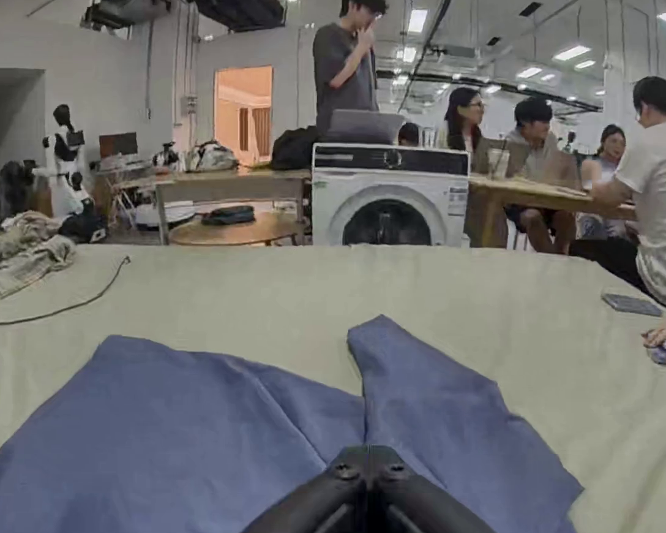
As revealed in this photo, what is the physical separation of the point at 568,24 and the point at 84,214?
28.704 feet

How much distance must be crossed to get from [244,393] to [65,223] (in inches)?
147.17

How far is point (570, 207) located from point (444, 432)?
1.229m

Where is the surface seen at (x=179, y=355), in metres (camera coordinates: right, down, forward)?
(-0.206, 0.113, 0.424)

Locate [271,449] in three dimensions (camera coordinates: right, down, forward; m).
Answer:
(-0.059, 0.165, 0.285)

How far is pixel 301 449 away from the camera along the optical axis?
28.5 cm

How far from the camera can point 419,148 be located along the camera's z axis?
1204 mm

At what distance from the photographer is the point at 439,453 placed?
0.883 feet

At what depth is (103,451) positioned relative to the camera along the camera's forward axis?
0.858ft

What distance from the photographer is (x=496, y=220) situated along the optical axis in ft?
4.291

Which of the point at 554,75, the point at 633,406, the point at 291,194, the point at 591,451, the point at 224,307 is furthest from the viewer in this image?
the point at 554,75

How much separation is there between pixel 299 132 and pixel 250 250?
823mm

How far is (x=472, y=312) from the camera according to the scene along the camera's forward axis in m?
0.548

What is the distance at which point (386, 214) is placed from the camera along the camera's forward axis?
4.315 feet

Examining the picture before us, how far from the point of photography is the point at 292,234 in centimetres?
165.6

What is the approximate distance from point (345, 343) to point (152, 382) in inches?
10.03

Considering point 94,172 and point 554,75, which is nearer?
point 94,172

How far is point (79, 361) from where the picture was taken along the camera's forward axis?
0.401 meters

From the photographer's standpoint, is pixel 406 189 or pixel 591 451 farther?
pixel 406 189

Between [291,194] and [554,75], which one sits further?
[554,75]

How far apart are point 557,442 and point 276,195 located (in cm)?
137.2

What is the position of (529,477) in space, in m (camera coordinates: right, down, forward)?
(0.169, 0.182, 0.232)

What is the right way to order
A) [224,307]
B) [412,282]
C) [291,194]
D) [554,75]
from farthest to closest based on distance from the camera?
[554,75], [291,194], [412,282], [224,307]
